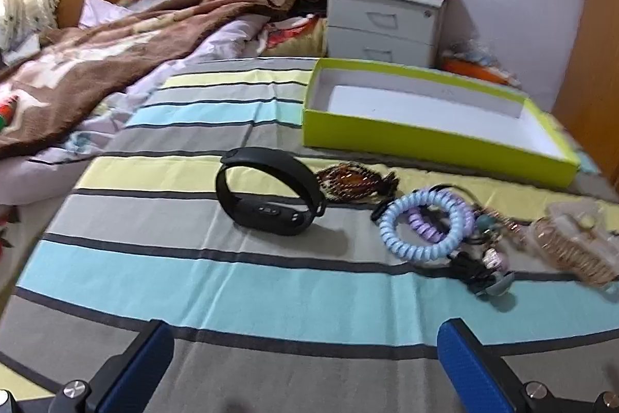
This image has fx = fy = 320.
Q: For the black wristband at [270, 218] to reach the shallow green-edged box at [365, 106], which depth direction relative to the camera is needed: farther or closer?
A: farther
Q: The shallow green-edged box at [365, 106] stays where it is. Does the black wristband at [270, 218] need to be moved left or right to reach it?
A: right
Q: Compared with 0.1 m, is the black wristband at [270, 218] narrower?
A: Yes
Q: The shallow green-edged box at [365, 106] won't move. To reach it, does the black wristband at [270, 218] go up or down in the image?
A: up
